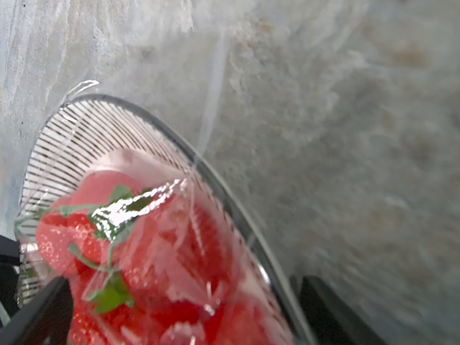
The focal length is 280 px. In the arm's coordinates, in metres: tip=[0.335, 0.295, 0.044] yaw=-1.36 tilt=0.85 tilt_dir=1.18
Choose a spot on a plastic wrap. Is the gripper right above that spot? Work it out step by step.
Plastic wrap: pixel (133, 222)
Spot straight below the gripper: (244, 260)
Gap right in the picture ≈ -0.027 m
Gap up in the picture ≈ 0.017 m
Picture right, in the arm's axes = (cos(yaw), sin(yaw)) = (cos(-1.36), sin(-1.36)) = (0.209, -0.978)
Picture up, in the arm's axes = (-sin(yaw), cos(yaw)) = (0.978, 0.209)
Move = gap right × picture right + gap up × picture up = -0.027 × (0.209, -0.978) + 0.017 × (0.978, 0.209) = (0.011, 0.030) m
Goal = tip + move = (0.335, 0.295) + (0.011, 0.030) = (0.346, 0.325) m
Length of the move = √(0.011² + 0.030²) = 0.032 m
Lined up (within 0.02 m)? 0.032 ≥ 0.02, so no
